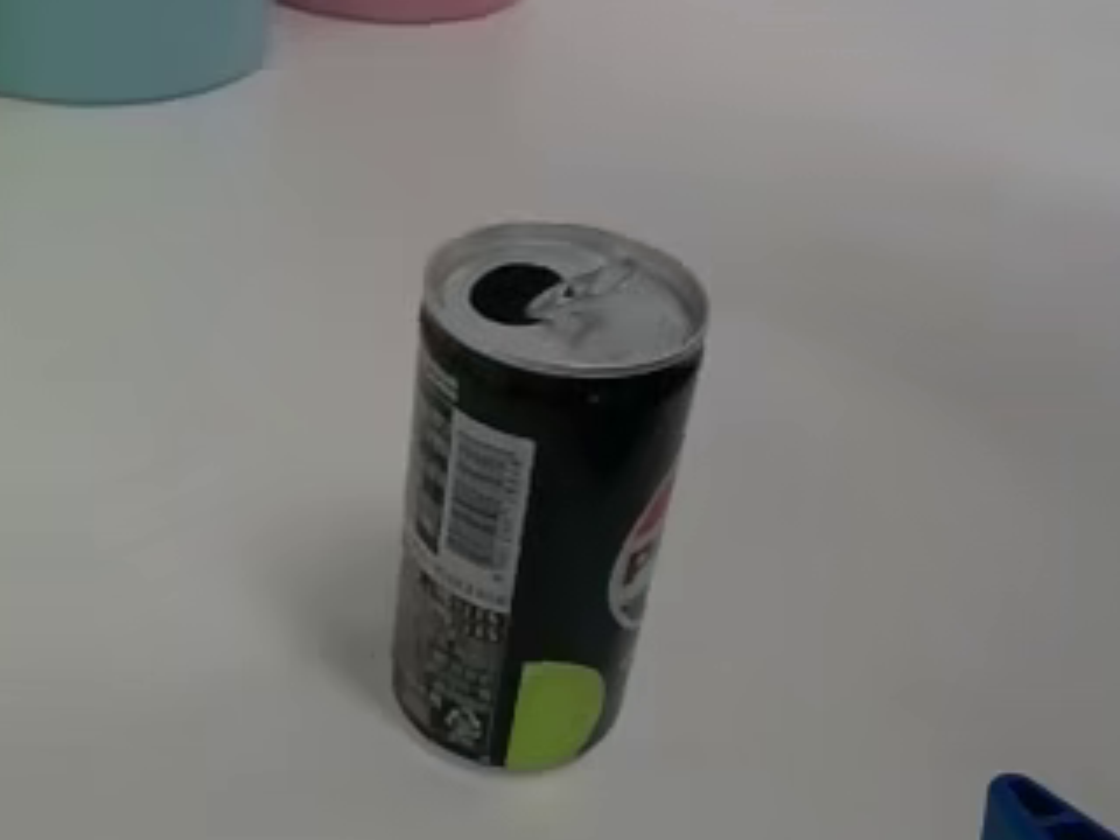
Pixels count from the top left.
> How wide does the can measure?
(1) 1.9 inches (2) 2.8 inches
1
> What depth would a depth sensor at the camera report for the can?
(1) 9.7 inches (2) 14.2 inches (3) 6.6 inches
1
